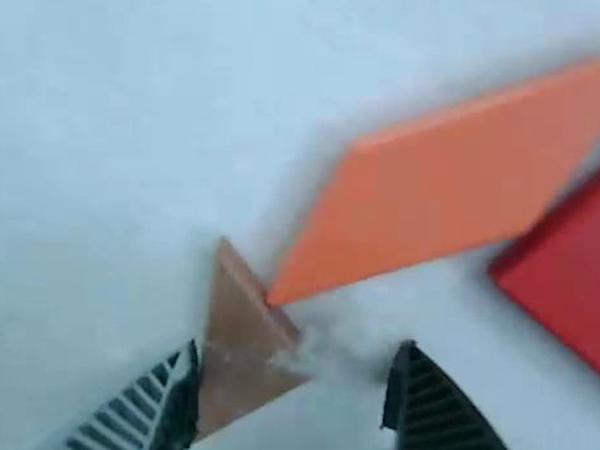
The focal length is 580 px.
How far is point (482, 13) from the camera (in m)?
0.102
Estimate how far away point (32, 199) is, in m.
0.128
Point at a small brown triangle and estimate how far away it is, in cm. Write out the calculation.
Pixel: (239, 338)
Edge pixels: (206, 339), (292, 347)
Apparent size = √((292 − 206)² + (347 − 339)²) = 86 px
Actual size ≈ 1.9 cm
Distance from the camera = focal length × actual size / apparent size = 580 × 1.9 / 86 = 12.8 cm
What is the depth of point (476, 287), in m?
0.119
